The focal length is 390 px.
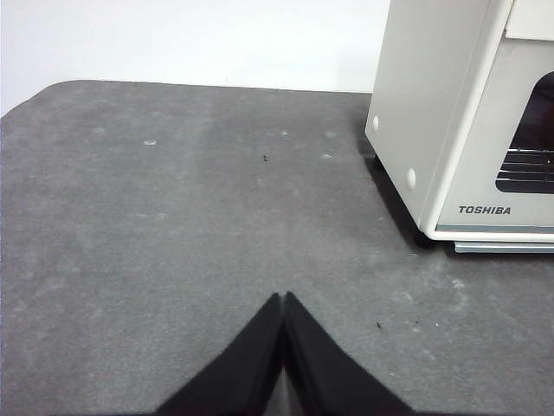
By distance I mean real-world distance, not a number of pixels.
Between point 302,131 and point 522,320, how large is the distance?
0.36m

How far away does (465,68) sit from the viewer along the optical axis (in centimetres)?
25.5

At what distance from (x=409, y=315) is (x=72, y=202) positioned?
1.031ft

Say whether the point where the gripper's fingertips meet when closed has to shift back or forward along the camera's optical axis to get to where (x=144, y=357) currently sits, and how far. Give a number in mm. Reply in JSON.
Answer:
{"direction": "forward", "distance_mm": 116}

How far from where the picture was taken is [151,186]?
0.41 metres

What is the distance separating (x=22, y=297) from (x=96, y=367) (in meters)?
0.09

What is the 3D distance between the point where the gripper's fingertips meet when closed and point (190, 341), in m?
0.15

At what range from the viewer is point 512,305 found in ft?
0.97

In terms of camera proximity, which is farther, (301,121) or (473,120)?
(301,121)

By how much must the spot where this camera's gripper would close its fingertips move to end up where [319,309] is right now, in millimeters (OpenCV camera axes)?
(25, 42, 156)

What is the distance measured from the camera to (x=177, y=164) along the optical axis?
449 mm

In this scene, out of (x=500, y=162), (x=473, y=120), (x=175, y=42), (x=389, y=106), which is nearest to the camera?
(x=473, y=120)

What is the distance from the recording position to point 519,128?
26.6 cm

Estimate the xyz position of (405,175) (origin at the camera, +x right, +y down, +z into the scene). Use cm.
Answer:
(10.8, -2.9, 35.1)

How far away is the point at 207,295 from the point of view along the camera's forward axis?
0.28 metres

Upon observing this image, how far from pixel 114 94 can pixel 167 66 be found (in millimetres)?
107

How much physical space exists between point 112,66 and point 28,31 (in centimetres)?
13.6

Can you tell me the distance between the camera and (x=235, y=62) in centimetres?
68.7

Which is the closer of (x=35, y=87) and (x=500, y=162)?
(x=500, y=162)

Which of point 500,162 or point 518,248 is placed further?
point 518,248

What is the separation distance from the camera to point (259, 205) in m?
0.39

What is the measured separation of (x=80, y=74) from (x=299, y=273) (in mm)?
592

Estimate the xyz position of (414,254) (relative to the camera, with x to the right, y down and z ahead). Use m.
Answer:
(0.112, 0.039, 0.339)

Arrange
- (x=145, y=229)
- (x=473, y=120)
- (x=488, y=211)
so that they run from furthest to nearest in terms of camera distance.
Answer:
(x=145, y=229), (x=488, y=211), (x=473, y=120)

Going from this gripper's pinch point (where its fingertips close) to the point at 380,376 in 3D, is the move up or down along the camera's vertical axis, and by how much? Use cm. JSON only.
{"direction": "down", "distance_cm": 7.2}

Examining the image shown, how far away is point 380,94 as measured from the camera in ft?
1.38

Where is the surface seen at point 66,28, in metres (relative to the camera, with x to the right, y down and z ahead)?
(-0.353, -0.293, 0.641)
